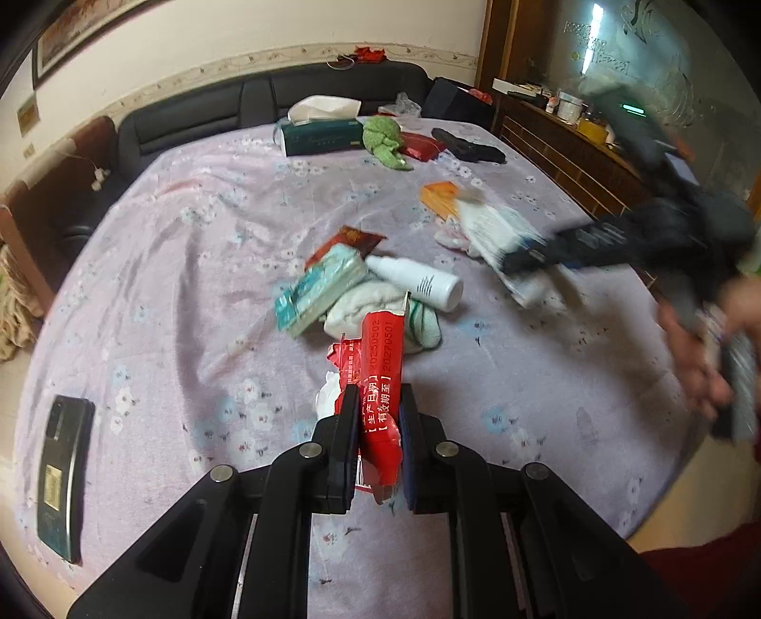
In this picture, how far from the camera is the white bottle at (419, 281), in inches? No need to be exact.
About 9 in from the camera.
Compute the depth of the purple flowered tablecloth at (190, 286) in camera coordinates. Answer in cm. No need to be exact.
Looks like 25 cm.
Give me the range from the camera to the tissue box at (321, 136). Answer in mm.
Approximately 428 mm.
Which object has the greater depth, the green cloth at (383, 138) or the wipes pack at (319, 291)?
The green cloth is more distant.
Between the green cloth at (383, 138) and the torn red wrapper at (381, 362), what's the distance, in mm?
It's about 452 mm.
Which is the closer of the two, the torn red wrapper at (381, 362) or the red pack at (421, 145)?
The torn red wrapper is nearer.
